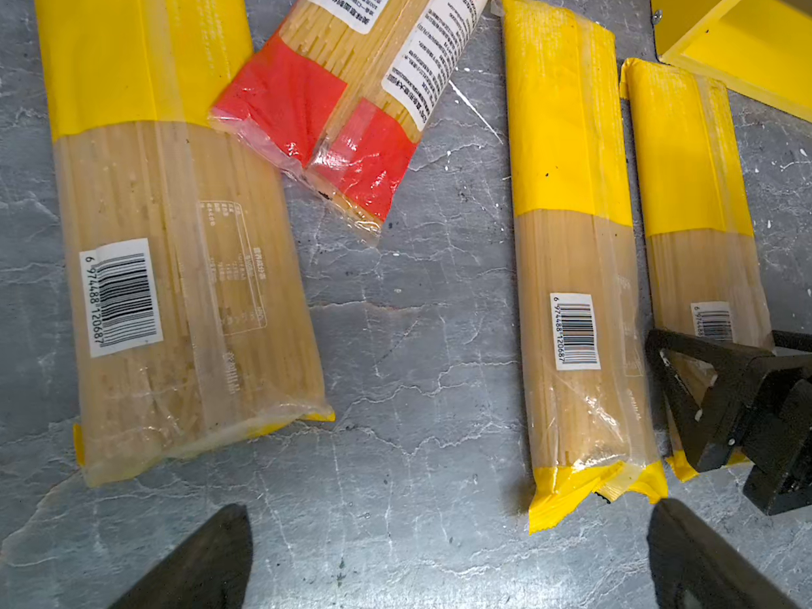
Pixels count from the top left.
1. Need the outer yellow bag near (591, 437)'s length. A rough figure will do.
Somewhere around 28 cm.
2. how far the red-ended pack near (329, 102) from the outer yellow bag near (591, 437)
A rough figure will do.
Just about 20 cm.
